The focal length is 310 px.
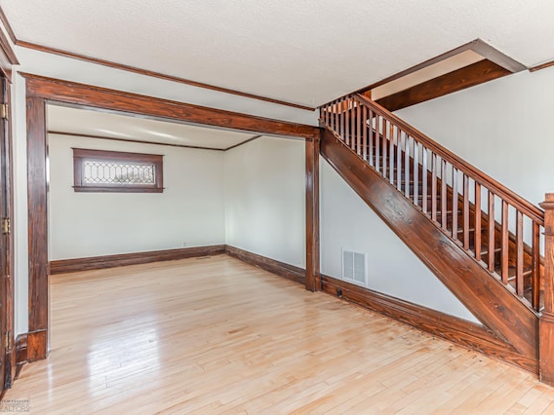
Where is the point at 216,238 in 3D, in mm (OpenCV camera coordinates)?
(-1340, 677, 6861)

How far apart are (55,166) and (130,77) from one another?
11.7ft

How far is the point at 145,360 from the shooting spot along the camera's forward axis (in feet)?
7.95

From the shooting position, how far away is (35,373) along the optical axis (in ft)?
7.44

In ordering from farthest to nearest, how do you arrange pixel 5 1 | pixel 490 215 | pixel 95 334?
pixel 95 334 > pixel 490 215 > pixel 5 1

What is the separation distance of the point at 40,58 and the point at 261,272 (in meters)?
3.91

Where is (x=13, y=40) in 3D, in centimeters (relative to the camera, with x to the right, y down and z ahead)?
(-187, -119, 224)

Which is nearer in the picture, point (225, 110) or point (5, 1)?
point (5, 1)

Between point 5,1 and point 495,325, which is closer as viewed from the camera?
point 5,1

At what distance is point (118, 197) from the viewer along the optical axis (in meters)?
5.89

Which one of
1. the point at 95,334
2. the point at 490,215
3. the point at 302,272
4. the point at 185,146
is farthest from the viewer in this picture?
the point at 185,146

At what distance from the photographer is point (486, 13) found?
1.92m

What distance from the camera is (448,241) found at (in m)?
2.59

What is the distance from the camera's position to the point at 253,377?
2163mm

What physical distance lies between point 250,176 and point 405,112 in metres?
3.05

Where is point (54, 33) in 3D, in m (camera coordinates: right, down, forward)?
(-1.55, -1.21, 2.19)

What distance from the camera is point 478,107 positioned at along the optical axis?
308 cm

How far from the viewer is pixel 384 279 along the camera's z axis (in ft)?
10.8

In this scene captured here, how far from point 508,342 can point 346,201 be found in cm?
204

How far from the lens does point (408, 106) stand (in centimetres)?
383

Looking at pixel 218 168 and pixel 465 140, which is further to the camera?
pixel 218 168

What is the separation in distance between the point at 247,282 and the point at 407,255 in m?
2.45

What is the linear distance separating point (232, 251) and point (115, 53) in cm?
469
